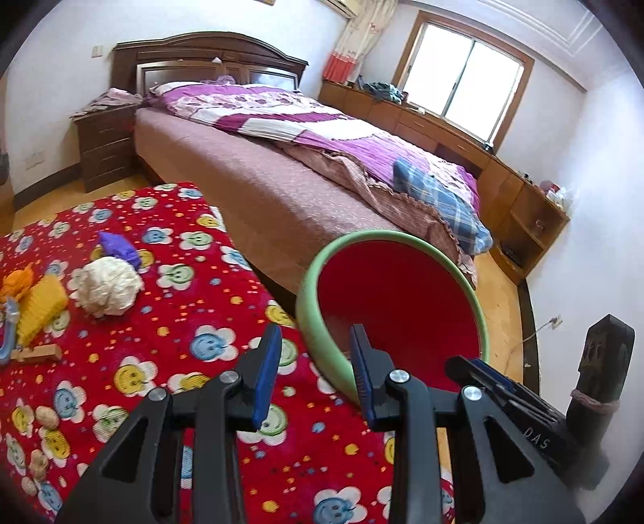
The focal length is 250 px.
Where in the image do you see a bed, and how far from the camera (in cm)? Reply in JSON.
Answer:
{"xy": [281, 169], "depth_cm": 73.9}

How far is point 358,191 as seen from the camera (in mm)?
682

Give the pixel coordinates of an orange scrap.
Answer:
[18, 282]

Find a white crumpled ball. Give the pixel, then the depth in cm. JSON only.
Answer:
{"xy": [107, 285], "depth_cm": 14.7}

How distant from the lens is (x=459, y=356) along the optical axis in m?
0.15

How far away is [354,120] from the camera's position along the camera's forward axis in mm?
1745

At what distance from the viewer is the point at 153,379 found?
14.1cm

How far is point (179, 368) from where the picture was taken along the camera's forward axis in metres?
0.15

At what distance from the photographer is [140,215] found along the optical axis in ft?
0.86

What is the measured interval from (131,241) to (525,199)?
105.44 inches

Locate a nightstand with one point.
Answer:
(107, 144)

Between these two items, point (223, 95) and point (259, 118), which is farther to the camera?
point (223, 95)

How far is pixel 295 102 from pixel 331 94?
133.9 cm

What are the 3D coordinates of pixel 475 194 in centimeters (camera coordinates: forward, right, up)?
(118.7, 90.7, 41.8)

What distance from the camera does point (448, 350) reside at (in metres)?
0.31

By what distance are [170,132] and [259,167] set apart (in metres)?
0.61

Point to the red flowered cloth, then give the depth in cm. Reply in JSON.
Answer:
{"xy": [169, 363], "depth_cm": 15.5}

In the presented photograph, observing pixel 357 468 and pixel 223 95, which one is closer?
pixel 357 468

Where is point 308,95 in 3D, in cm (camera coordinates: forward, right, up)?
(262.7, -13.6, 219.3)

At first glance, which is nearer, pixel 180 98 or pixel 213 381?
pixel 213 381

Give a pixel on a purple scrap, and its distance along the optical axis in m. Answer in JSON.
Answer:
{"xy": [118, 247], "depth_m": 0.189}

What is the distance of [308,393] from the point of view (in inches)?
6.81

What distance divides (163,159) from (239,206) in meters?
0.64
